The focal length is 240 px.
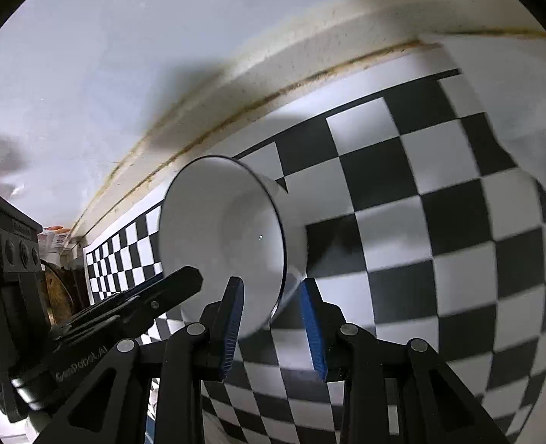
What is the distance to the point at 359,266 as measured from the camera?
0.516 feet

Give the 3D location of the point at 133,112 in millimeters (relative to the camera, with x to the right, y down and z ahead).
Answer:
(-132, -104, 179)

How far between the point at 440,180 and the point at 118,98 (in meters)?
0.256

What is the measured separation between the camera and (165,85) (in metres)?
0.159

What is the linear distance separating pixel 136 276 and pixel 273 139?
0.329 metres

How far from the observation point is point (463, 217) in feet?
0.382

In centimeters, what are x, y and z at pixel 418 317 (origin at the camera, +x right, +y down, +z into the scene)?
(10.2, 6.7, 13.3)

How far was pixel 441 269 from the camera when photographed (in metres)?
0.125

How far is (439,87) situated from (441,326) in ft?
0.551

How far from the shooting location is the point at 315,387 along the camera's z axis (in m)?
0.176

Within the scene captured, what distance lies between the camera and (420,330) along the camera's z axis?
13.1cm

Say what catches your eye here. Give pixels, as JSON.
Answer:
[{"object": "bowl", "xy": [227, 240]}]

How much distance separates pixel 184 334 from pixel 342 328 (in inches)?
2.22

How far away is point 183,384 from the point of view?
5.0cm

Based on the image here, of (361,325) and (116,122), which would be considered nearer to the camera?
(361,325)

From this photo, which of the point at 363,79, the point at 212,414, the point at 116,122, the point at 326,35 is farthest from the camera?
the point at 212,414

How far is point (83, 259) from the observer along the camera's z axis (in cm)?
61.6

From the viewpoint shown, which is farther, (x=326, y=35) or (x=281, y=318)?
(x=281, y=318)
